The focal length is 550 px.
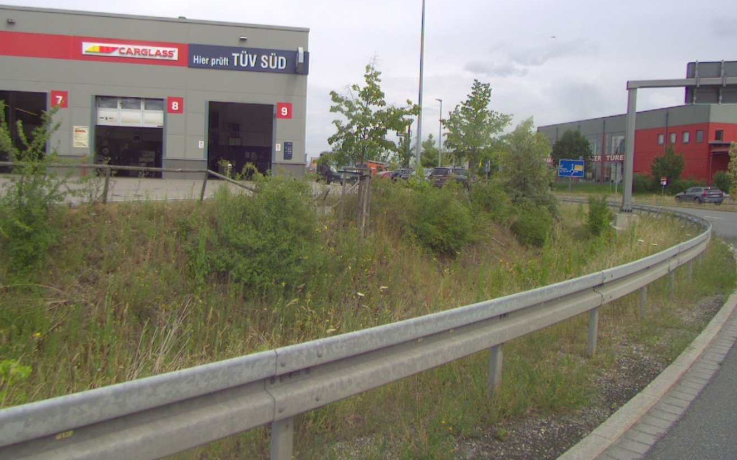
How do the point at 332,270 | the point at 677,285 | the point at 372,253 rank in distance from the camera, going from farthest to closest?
1. the point at 372,253
2. the point at 332,270
3. the point at 677,285

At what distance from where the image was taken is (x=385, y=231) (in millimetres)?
15166

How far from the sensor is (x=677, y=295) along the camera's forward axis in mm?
8753

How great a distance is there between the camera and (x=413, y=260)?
14525mm

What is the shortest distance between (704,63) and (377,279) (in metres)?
25.8

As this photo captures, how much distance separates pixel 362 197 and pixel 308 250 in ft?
16.8

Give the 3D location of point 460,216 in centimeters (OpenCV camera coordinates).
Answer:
(276, -44, 1747)

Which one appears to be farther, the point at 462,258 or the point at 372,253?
the point at 462,258

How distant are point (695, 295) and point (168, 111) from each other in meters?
21.1

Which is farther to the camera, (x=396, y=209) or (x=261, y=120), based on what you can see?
(x=261, y=120)

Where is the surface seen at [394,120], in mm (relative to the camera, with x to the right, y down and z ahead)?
(652, -2688, 14081)

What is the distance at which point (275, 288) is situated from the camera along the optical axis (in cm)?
1053

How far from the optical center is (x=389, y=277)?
13.4 metres

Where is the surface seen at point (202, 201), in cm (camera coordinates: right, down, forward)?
(-366, -60, 1187)

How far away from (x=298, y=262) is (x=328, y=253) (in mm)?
869

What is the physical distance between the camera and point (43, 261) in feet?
26.5

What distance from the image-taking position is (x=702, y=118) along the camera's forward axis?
78022 mm

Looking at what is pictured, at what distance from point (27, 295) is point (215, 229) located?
4.26 meters

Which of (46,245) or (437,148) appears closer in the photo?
(46,245)

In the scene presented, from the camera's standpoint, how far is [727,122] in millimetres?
76575

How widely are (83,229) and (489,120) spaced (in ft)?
51.9

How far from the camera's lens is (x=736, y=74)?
29.2 m

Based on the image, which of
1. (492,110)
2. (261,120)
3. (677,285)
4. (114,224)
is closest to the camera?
(677,285)
